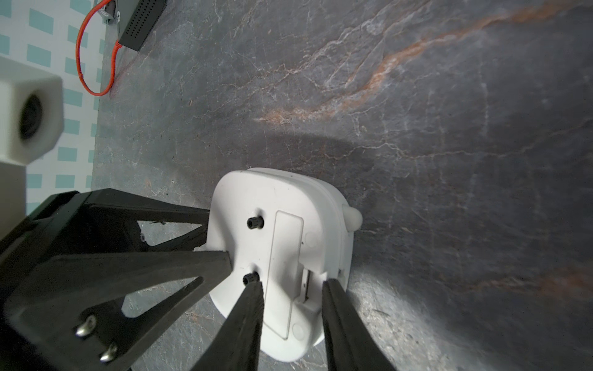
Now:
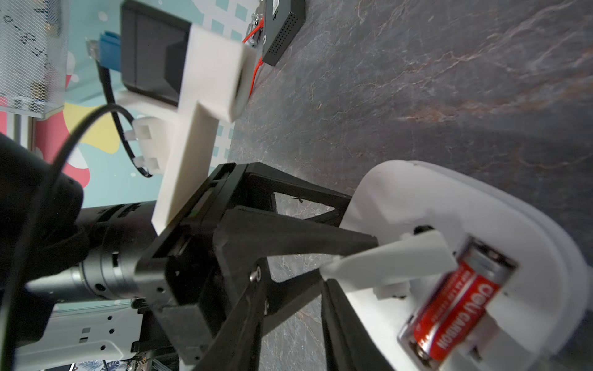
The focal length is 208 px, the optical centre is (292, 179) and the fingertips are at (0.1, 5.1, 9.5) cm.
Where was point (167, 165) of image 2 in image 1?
out of view
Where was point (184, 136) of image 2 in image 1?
out of view
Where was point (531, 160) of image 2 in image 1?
[330, 154]
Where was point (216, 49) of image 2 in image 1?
out of view
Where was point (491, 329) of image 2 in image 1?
[307, 274]
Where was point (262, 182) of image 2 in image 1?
[109, 212]
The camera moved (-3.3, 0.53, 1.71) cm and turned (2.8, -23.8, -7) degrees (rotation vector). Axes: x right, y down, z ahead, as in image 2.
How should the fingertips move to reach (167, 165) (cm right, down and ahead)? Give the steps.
In image 1: out of view, so can't triangulate
Depth by eye ~ 9.7 cm
Right of the camera = (x - centre x) * depth / focal length = (167 - 292) * 9.7 / 208 = -5.8 cm
Down from the camera = (y - centre y) * depth / focal length = (165 - 179) * 9.7 / 208 = -0.7 cm
From the fingertips = (right, down, depth) - fingertips = (-5.8, -0.7, 9.7) - (0.1, 5.1, 9.5) = (-5.9, -5.8, 0.2) cm
Between the fingers? no
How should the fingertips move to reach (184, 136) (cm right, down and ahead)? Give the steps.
In image 1: out of view, so can't triangulate
Depth by eye ~ 9.3 cm
Right of the camera = (x - centre x) * depth / focal length = (184 - 292) * 9.3 / 208 = -4.8 cm
Down from the camera = (y - centre y) * depth / focal length = (136 - 179) * 9.3 / 208 = -1.9 cm
From the fingertips = (right, down, depth) - fingertips = (-4.8, -1.9, 9.3) - (0.1, 5.1, 9.5) = (-4.9, -7.0, -0.2) cm
Between the fingers? no
